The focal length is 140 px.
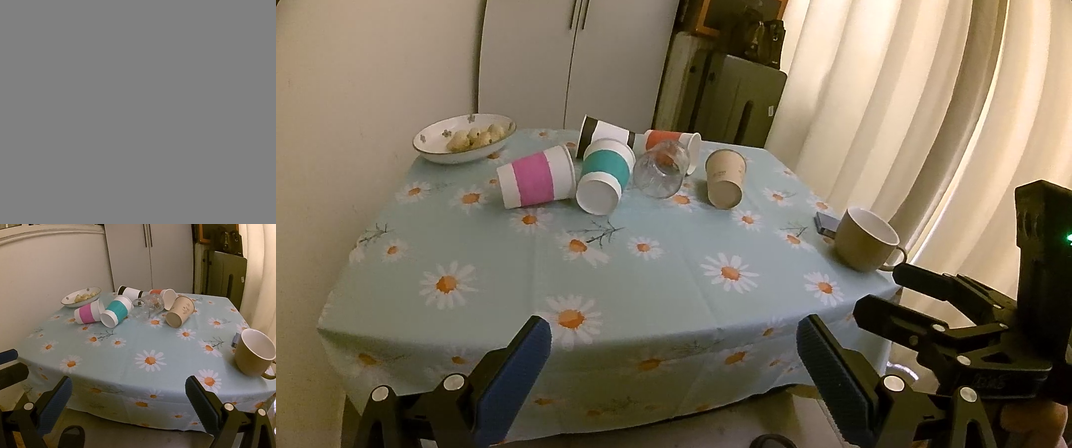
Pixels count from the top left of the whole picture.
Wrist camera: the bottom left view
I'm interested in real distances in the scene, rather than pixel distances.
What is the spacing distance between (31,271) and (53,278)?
8.19 inches

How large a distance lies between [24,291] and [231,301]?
5.128 ft

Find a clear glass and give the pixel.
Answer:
(148,307)

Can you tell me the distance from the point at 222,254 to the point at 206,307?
2.496 feet

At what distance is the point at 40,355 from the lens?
0.332 metres

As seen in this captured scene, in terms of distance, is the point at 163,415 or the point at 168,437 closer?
the point at 163,415

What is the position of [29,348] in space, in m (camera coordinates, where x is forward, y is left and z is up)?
(0.364, 0.367, -0.041)

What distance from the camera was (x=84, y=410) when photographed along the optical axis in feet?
1.330

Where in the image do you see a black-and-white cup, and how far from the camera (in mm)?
(130, 292), 498 mm

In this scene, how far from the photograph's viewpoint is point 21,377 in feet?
0.327

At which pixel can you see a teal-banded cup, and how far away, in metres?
[117,311], 0.393 metres

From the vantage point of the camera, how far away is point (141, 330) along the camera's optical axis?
1.283ft

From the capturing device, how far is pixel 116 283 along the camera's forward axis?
172.2cm

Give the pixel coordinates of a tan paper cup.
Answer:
(181, 314)

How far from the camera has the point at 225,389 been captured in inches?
8.41

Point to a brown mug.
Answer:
(255, 352)

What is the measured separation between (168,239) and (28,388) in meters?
1.725

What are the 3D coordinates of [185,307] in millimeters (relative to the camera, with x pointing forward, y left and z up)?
(373, -136, 80)

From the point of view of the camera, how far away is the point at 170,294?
17.78 inches

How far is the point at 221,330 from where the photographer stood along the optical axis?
14.19 inches

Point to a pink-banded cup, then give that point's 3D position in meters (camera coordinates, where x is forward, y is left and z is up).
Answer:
[87, 313], at (0.411, 0.154, 0.072)

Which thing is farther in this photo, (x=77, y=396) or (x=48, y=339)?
(x=48, y=339)
